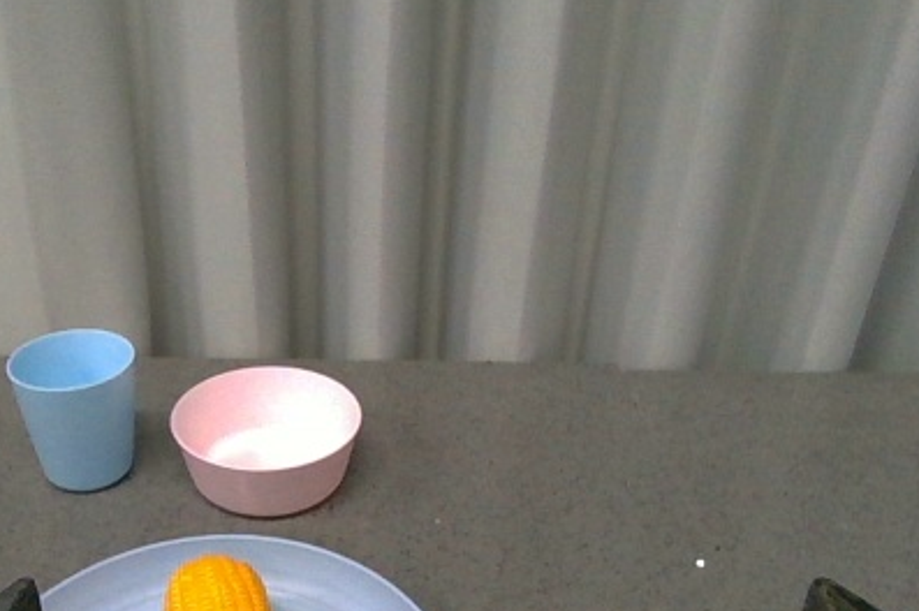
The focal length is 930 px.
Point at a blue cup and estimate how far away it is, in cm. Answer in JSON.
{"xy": [98, 406], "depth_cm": 54.8}
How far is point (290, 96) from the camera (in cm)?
66.9
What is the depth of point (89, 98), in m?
0.638
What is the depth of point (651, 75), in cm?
64.6
